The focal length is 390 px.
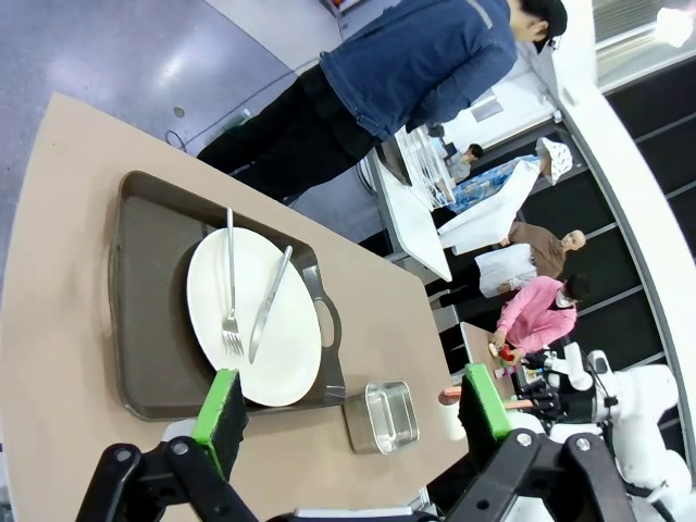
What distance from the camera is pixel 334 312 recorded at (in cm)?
70.1

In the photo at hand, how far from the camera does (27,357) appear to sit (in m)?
0.257

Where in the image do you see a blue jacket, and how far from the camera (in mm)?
(413, 65), 990 mm

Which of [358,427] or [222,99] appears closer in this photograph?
[358,427]

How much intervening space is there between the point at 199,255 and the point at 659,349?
4.271 metres

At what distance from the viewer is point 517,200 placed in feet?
6.609

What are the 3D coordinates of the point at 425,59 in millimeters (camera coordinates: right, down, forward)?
(217, -573, 973)

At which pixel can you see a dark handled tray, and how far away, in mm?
(147,315), 390 mm

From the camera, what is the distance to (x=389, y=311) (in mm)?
974

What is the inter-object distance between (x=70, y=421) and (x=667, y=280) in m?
4.289

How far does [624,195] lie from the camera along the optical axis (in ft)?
11.013

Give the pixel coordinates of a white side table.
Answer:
(419, 212)

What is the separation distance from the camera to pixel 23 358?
253 mm

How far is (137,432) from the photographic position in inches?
12.82

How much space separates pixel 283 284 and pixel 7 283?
40.1 cm

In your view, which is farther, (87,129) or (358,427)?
(358,427)

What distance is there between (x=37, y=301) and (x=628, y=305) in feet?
14.550

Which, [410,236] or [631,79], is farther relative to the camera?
[631,79]

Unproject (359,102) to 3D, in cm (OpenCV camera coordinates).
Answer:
(3.5, -47.2, 107.0)

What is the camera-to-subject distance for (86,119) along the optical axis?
39.3 cm

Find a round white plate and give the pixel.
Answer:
[273,338]
